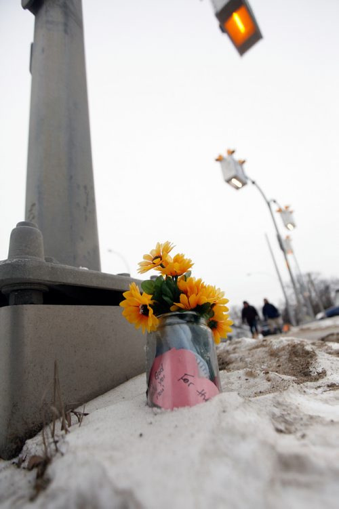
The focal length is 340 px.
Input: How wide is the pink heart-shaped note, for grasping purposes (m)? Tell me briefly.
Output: Around 0.084 metres, I'd say.
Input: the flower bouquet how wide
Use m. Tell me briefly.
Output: I'd put it at 0.128 metres.
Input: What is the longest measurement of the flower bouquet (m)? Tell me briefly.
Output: Maybe 0.221 metres.
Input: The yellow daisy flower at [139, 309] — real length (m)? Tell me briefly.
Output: It measures roughly 0.070 metres.
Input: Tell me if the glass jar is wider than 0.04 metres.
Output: yep
